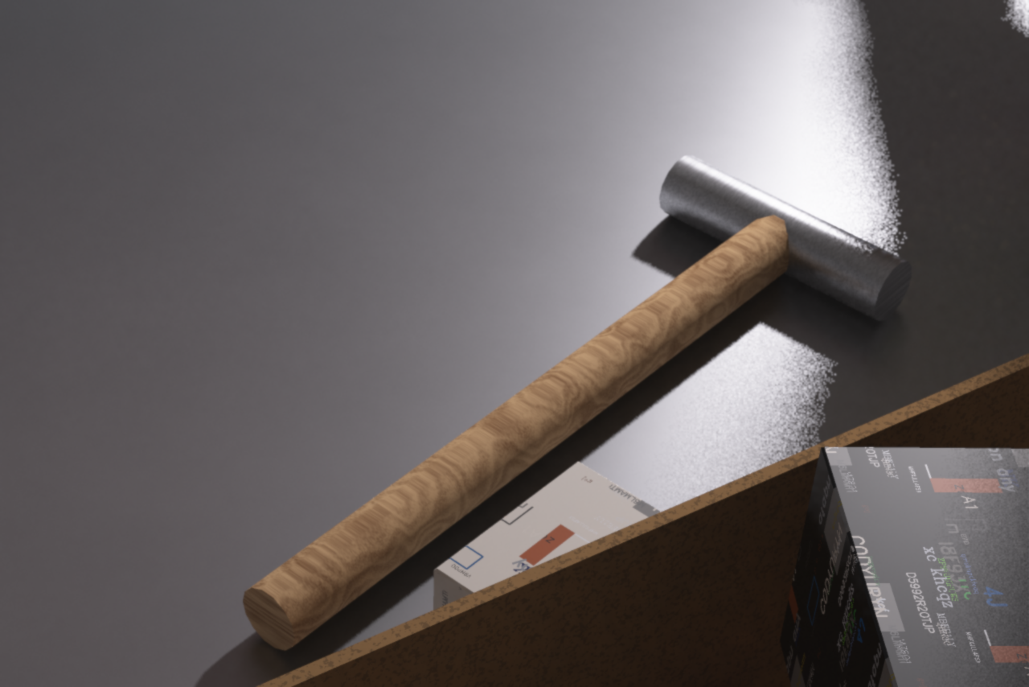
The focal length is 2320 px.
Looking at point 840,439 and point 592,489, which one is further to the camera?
point 592,489

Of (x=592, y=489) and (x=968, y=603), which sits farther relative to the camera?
(x=592, y=489)

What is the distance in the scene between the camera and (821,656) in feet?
2.128

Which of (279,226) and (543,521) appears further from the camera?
(279,226)

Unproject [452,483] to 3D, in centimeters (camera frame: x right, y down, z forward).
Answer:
(-2.2, 5.0, 82.9)

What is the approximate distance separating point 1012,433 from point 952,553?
0.474 ft

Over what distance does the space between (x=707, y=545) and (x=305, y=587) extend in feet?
0.522

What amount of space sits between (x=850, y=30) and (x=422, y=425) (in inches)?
14.13

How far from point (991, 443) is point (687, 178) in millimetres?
263

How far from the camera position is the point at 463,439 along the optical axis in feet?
2.774

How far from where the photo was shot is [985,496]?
64.1 cm

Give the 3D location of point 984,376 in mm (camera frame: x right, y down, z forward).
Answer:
(148, 10, 733)

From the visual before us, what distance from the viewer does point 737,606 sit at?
0.722 metres

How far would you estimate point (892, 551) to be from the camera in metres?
0.619

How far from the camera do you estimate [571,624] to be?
677mm

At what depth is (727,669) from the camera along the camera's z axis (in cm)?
73.9

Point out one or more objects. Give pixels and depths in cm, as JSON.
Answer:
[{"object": "hammer", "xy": [582, 387], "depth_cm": 87.3}]

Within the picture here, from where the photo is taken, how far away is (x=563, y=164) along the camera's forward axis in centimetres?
102.8
